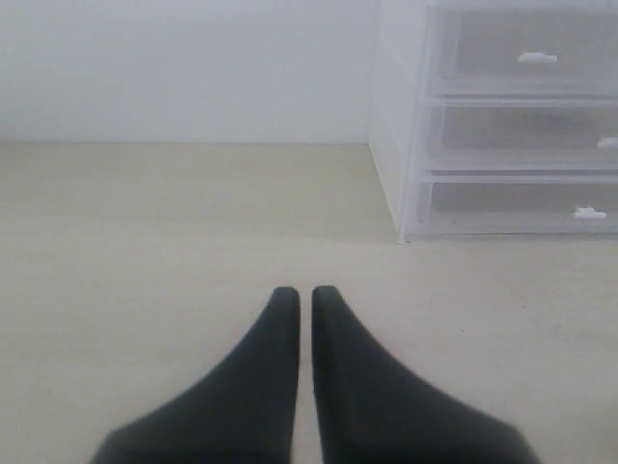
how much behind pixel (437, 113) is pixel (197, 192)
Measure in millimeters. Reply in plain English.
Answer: I'd say 144mm.
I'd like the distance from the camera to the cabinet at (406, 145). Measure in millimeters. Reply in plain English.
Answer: 446mm or so.
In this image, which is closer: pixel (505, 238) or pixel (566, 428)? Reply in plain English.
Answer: The nearer one is pixel (566, 428).
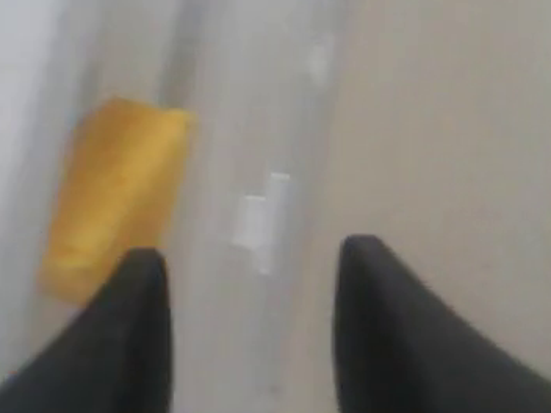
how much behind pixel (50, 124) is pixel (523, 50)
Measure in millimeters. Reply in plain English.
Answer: I'd say 183mm.
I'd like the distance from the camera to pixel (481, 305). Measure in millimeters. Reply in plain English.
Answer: 370mm or so.
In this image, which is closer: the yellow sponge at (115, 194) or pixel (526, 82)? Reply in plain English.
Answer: The nearer one is the yellow sponge at (115, 194).
